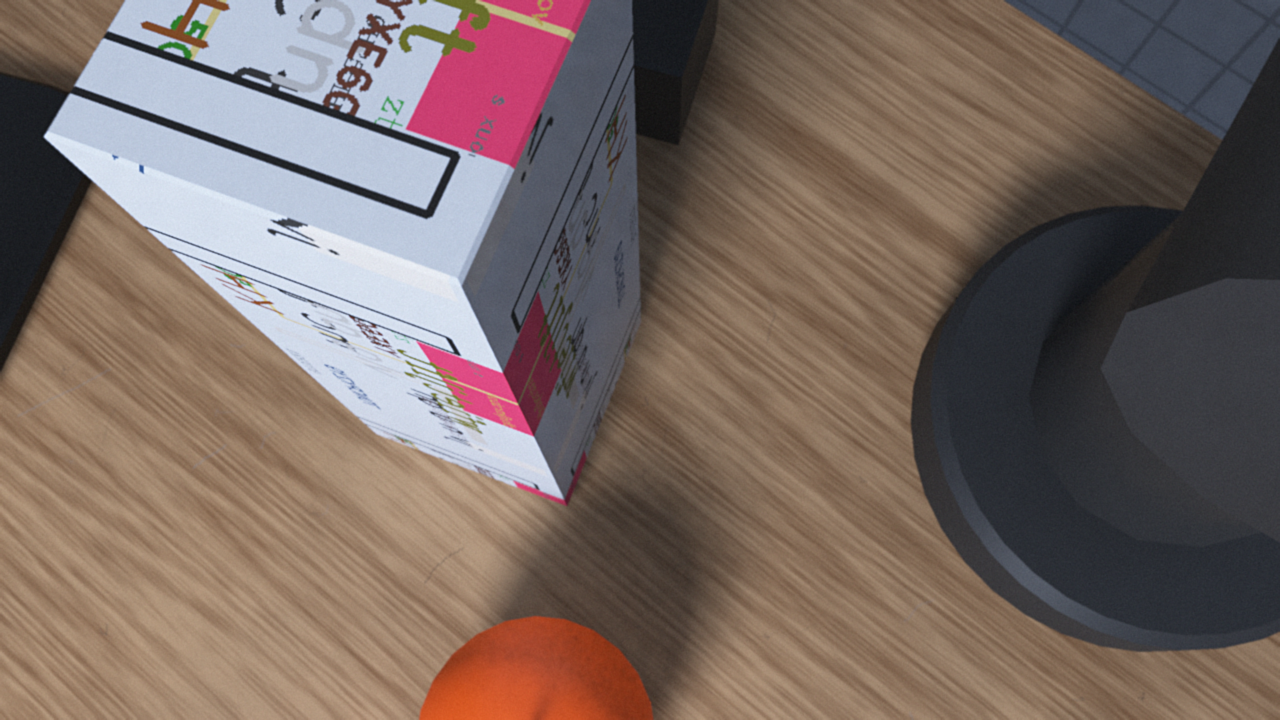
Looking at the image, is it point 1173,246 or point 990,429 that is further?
point 990,429

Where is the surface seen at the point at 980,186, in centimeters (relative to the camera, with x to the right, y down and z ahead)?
(12.4, -6.3, 39.0)

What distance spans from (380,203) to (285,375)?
23.0 cm

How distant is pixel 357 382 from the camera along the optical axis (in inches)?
10.88

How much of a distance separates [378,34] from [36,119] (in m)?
0.288

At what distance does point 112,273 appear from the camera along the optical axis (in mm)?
384

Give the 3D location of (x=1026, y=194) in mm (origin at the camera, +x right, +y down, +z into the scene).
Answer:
(141, -60, 389)

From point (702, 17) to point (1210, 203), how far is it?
0.694 ft

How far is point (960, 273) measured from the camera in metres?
0.381

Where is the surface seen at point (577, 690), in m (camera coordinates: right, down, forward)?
(-0.017, 0.088, 0.285)

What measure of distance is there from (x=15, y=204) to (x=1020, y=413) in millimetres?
352

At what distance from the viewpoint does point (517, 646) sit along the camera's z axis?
0.294m

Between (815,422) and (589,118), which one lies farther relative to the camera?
(815,422)

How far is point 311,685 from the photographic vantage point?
0.343 metres

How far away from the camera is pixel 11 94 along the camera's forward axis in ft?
1.292

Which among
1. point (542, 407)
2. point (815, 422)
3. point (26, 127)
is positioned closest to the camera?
point (542, 407)

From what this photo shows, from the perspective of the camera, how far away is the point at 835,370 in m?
0.371

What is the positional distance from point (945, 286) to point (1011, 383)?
58 mm

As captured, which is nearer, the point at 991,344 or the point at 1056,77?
the point at 991,344

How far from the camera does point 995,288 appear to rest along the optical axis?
342 mm

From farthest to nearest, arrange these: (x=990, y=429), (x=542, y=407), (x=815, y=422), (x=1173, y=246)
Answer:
1. (x=815, y=422)
2. (x=990, y=429)
3. (x=542, y=407)
4. (x=1173, y=246)

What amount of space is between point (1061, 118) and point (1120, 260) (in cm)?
7.9

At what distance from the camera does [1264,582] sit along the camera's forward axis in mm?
315
